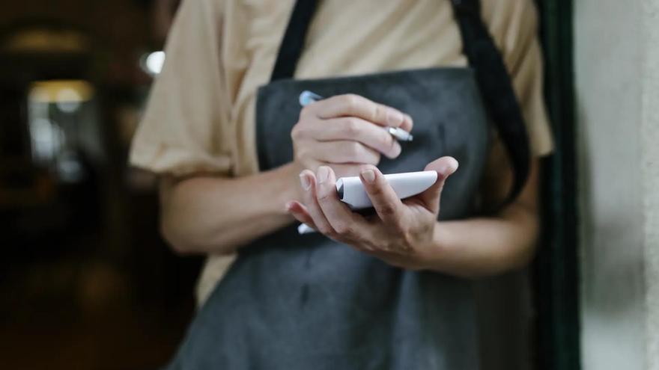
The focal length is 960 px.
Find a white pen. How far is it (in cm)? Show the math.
Pixel: (391, 130)
Edge pixels: (299, 94), (412, 139)
Size in pixels = √((412 - 299)² + (139 - 94)²) = 122 px
True size ≈ 11.5 cm
Depth = focal length × true size / size in pixels = 960 × 11.5 / 122 = 90.5 cm
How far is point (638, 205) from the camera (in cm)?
98.3
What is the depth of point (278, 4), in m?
1.010
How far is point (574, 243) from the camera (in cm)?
111.8
